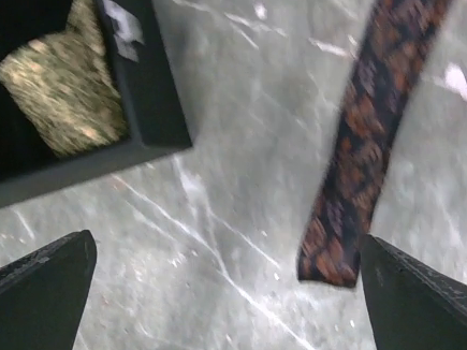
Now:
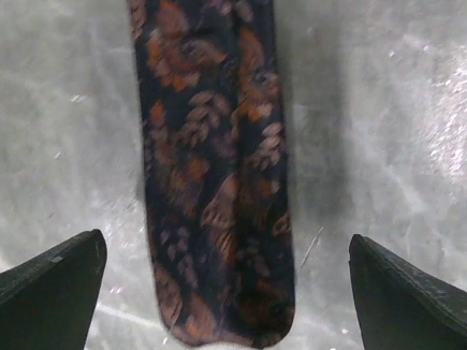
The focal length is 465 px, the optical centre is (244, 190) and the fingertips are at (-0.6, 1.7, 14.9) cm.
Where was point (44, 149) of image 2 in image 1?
[265, 139]
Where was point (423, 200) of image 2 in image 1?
[460, 236]
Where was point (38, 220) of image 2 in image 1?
[239, 175]
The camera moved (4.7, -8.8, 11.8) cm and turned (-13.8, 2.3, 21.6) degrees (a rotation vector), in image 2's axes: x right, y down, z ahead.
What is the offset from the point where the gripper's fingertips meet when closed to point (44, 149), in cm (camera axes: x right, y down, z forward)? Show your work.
In image 1: (265, 139)
Lens distortion: small
Without the rotation = (265, 139) rotated by (13.8, -2.3, -21.6) degrees = (204, 22)
Shift in x = 204 - 44 = 160 px
Pixels from centre = 204 - 244 = -40 px
Depth = (focal length × move right - pixels from centre × move ahead) / shift = (465 × 4.7 - (-40) × 11.8) / 160 = (2185.5 - (-472)) / 160 = 2657.5 / 160 = 16.6 cm
Right of the camera = (x - centre x) × depth / focal length = (44 - 244) × 16.6 / 465 = -7.1 cm
Down from the camera = (y - centre y) × depth / focal length = (149 - 190) × 16.6 / 465 = -1.5 cm
From the fingertips = (right, down, depth) - fingertips = (-7.1, -1.5, 16.6) - (-0.6, 1.7, 14.9) = (-6.5, -3.2, 1.7) cm
Would closing now pinch that exact spot? no
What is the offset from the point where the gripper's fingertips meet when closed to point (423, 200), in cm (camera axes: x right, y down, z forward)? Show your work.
In image 1: (460, 236)
Lens distortion: small
Without the rotation = (460, 236) rotated by (13.8, -2.3, -21.6) degrees = (424, 46)
Shift in y = 46 - 200 = -154 px
Pixels from centre = 46 - 190 = -144 px
Depth = (focal length × move down - pixels from centre × move ahead) / shift = (465 × (-8.8) - (-144) × 11.8) / (-154) = (-4092 - (-1699.2)) / (-154) = -2392.8 / (-154) = 15.5 cm
Right of the camera = (x - centre x) × depth / focal length = (423 - 244) × 15.5 / 465 = 6.0 cm
Down from the camera = (y - centre y) × depth / focal length = (200 - 190) × 15.5 / 465 = 0.3 cm
From the fingertips = (right, down, depth) - fingertips = (6.0, 0.3, 15.5) - (-0.6, 1.7, 14.9) = (6.6, -1.4, 0.6) cm
Would closing now pinch that exact spot? no
